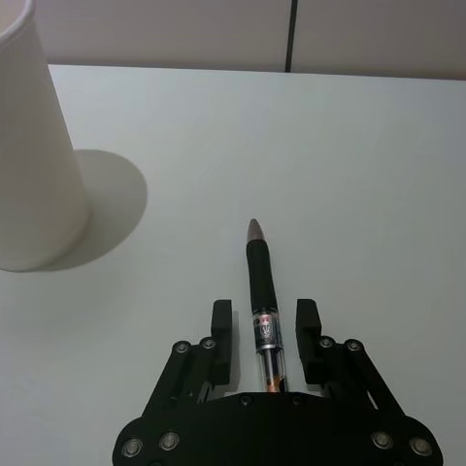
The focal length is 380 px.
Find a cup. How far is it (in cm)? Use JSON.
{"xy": [7, 194], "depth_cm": 15.4}
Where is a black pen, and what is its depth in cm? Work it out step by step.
Position in the image: (265, 316)
Endpoints: (252, 307), (277, 304)
Apparent span = sqrt((277 - 252)**2 + (307 - 304)**2) = 25 px
Physical span ~ 1.2 cm
Depth = focal length * physical span / apparent span = 380 * 1.2 / 25 = 18.2 cm
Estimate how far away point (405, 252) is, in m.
0.208
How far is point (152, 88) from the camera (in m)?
0.296
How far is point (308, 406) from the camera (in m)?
0.112
